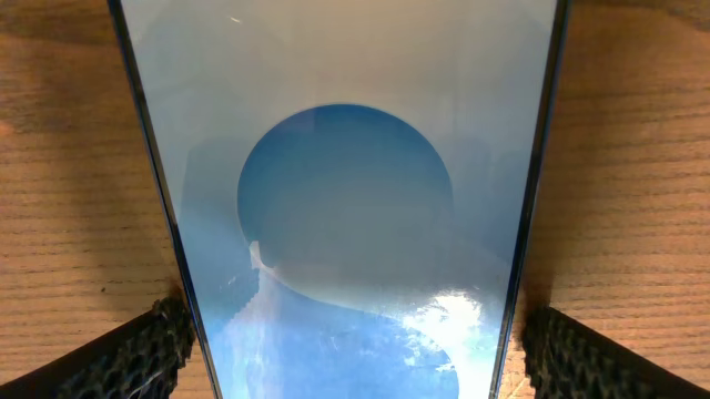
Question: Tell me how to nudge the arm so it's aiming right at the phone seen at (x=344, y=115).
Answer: Left by 0.1 centimetres, up by 5.7 centimetres.

